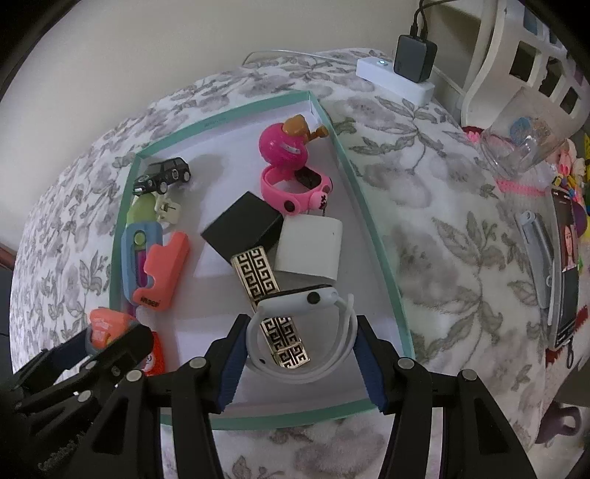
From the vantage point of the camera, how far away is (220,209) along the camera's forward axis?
19.5 centimetres

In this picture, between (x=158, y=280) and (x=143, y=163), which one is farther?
(x=143, y=163)

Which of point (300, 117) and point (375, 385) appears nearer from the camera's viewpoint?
point (375, 385)

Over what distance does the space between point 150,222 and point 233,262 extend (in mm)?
98

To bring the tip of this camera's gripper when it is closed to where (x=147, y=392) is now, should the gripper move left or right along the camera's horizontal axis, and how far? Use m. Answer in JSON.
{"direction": "left", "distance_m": 0.057}

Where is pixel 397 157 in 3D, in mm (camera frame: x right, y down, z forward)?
(98, -102, 196)

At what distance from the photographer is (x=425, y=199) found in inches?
7.00

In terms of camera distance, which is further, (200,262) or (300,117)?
(200,262)

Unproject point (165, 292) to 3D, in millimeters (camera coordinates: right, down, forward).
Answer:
(-108, 27, 159)

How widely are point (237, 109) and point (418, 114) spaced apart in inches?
8.83

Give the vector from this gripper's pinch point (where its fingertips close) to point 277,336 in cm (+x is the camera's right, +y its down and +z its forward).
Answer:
(-1.5, 1.0, 0.1)

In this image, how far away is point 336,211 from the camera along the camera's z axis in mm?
182

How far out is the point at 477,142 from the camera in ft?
0.671

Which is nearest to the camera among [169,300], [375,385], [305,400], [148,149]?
[375,385]

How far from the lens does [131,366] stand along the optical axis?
8.7cm

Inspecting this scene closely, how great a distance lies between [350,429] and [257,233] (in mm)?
156

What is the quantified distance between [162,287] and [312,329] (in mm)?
122

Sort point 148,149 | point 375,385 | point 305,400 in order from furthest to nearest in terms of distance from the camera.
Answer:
1. point 148,149
2. point 305,400
3. point 375,385

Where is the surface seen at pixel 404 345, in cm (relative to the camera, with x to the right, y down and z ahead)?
(6.5, 5.4, 12.4)

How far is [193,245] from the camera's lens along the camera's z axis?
7.35 inches

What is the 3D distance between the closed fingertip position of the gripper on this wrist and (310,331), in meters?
0.029

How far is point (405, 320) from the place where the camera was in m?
0.122

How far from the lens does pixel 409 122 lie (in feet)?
0.700

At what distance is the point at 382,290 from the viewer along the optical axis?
155mm

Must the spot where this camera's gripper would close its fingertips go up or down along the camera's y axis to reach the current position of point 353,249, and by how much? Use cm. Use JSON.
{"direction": "up", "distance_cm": 4.4}

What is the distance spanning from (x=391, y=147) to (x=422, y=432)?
0.774 ft

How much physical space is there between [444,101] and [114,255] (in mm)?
546
